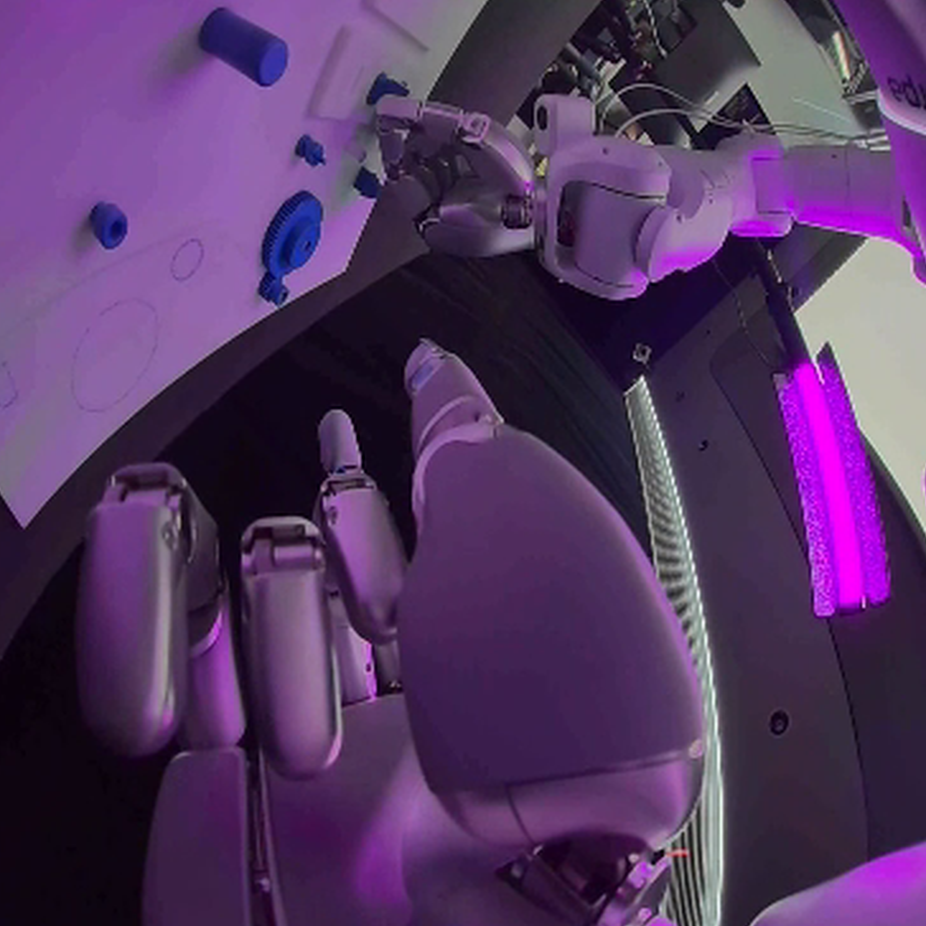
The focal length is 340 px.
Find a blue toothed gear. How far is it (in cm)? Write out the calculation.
Location: (291, 235)
Edges: (260, 289), (316, 198)
Size in the image = sqrt((316 - 260)^2 + (289 - 198)^2) = 107 px
Actual size ≈ 7.5 cm
Depth = focal length * actual size / size in the image = 340 * 7.5 / 107 = 23.8 cm
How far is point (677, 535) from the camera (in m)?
1.56
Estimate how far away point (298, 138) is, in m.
0.17
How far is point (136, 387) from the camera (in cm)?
17.4
